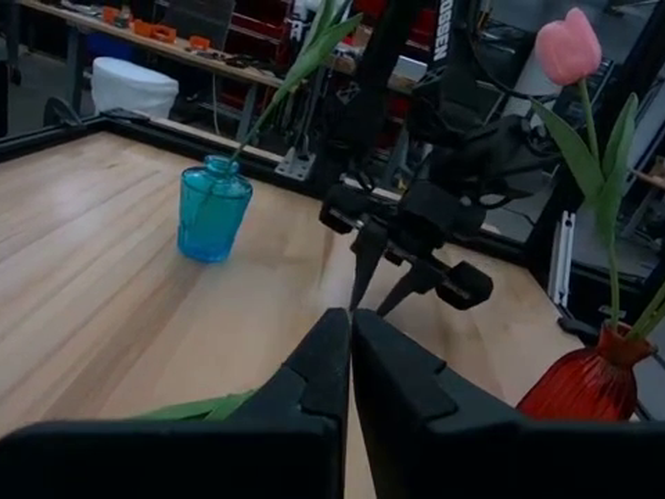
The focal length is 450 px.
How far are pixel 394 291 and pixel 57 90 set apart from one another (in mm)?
3879

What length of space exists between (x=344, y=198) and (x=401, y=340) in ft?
1.215

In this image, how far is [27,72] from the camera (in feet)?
11.680

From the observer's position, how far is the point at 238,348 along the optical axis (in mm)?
347

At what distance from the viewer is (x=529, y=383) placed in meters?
0.438

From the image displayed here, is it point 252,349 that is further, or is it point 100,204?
point 100,204

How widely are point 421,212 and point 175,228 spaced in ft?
0.866

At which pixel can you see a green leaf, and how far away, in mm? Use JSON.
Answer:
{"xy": [200, 406], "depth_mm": 275}

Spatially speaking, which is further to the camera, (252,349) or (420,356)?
(252,349)

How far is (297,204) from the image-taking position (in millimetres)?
670

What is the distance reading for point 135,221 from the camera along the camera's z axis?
0.473 metres

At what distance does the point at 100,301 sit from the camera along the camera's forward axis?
1.124ft

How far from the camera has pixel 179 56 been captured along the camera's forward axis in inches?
99.07

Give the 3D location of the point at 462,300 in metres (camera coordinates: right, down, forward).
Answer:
(0.131, 0.051, 0.461)

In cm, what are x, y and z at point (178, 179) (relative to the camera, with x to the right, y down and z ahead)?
(-21.5, -9.7, 61.3)

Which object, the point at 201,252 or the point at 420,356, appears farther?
the point at 201,252

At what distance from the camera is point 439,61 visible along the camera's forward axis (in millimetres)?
488

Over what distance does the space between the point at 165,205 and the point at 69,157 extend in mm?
162
